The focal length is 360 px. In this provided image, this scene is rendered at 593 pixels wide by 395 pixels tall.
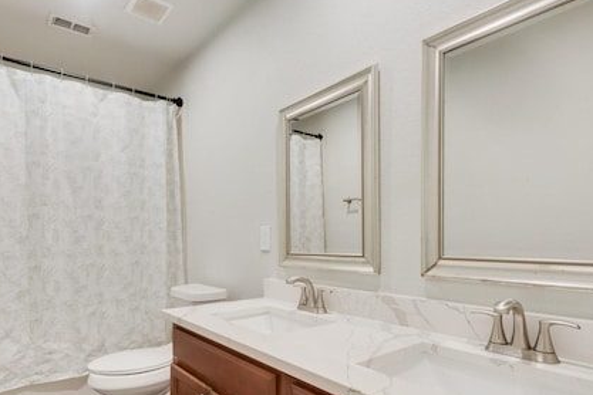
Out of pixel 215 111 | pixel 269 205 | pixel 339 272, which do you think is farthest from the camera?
pixel 215 111

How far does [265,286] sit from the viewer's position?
1.77m

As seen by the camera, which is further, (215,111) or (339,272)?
(215,111)

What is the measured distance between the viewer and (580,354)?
83 centimetres

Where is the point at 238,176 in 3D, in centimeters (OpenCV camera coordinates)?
(-34, -11, 209)

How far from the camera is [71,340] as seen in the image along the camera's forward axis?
6.83ft

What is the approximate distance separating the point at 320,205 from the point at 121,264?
152cm

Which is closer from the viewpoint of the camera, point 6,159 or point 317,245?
point 317,245

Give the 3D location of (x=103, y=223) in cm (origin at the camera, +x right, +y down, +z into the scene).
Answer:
(-125, 18, 228)

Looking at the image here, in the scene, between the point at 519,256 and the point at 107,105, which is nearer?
the point at 519,256

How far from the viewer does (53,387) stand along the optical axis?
2.06 meters

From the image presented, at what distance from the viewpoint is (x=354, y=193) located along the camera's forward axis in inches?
56.4

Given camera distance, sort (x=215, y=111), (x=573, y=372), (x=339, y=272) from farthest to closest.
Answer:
(x=215, y=111) → (x=339, y=272) → (x=573, y=372)

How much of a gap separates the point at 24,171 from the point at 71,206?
1.00 ft

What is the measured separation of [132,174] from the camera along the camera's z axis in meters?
2.46

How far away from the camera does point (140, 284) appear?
2366mm

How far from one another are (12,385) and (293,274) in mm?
1740

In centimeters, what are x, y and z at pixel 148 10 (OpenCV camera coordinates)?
(-84, -103, 214)

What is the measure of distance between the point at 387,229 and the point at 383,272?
0.15 metres

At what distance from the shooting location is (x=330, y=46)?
159 cm

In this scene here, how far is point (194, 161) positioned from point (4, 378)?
1.69 meters

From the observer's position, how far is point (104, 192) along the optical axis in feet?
7.61

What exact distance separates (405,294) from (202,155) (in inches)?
66.6
